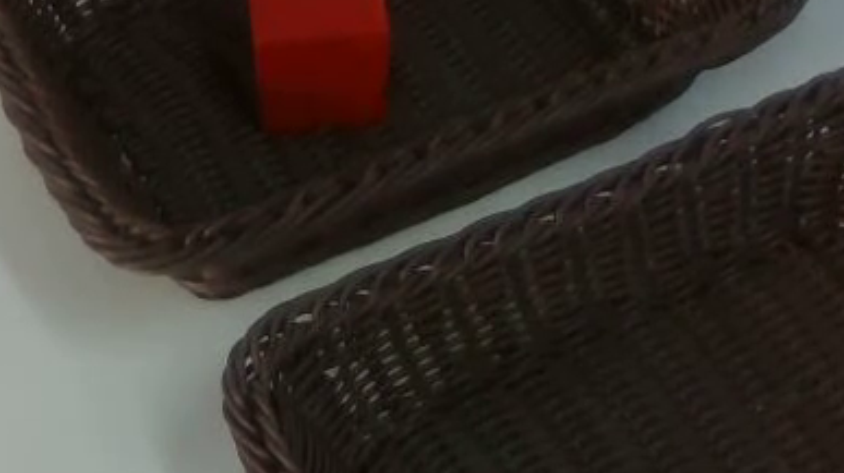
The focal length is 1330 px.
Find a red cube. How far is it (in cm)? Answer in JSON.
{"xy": [317, 27], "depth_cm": 48.3}
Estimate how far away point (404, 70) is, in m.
0.542
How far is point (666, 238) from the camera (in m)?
0.476
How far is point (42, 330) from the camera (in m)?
0.499
